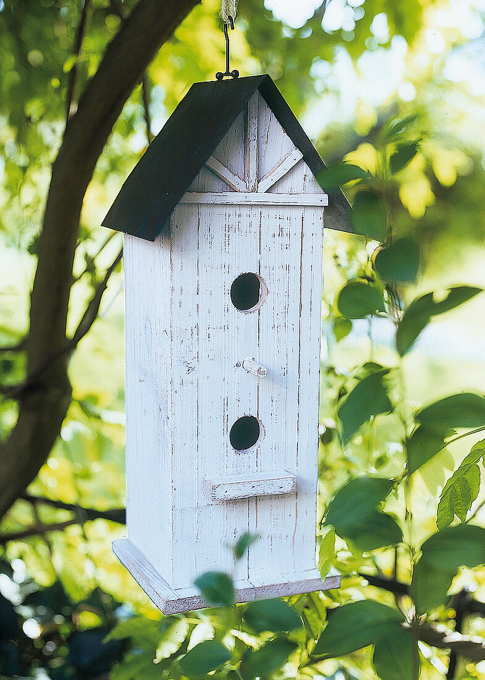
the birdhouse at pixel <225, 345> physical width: 14.8 cm
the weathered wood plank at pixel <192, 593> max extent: 16.1 cm
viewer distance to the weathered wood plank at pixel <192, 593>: 80.7 cm
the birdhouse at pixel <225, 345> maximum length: 40.7 cm
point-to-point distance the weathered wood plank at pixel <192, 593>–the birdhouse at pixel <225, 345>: 19.2 cm
